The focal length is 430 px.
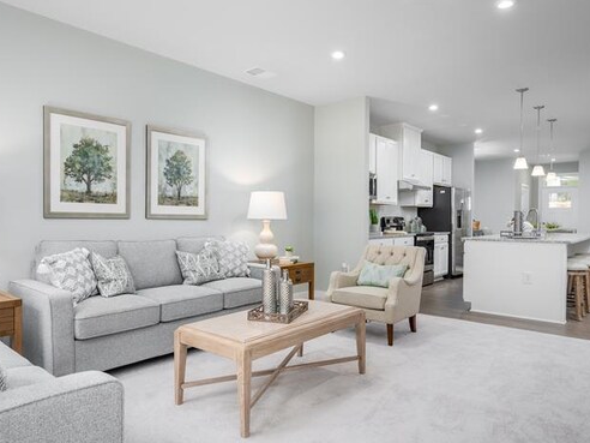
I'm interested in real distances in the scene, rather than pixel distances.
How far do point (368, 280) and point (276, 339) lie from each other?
1994 mm

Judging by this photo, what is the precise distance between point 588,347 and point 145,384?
365 cm

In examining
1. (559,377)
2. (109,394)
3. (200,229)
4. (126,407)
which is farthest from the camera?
(200,229)

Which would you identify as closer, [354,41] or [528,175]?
[354,41]

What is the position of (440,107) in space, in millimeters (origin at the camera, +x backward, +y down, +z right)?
(-6068, -1572, 2002)

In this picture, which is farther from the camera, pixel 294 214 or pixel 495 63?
pixel 294 214

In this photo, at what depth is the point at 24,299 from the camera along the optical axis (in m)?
2.81

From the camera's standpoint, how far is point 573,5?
10.8 feet

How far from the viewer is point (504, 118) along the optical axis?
6.79m

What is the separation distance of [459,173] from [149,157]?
6.83 meters

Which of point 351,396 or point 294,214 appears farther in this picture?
point 294,214

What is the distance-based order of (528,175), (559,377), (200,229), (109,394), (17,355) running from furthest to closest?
(528,175) > (200,229) > (559,377) > (17,355) > (109,394)

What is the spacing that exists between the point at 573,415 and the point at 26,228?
152 inches

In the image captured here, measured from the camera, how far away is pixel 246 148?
510 cm

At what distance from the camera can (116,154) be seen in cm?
379

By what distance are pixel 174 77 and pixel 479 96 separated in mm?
3785

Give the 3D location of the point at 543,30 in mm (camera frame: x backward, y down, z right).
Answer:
(-3693, -1577, 2051)

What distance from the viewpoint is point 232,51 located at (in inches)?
160

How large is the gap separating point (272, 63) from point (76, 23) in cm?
184

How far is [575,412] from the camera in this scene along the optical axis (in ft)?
8.23

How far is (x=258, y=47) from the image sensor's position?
4.00 metres

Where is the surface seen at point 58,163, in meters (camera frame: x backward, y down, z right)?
(-3.40, -0.47, -1.94)

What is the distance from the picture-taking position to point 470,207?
8.72 metres
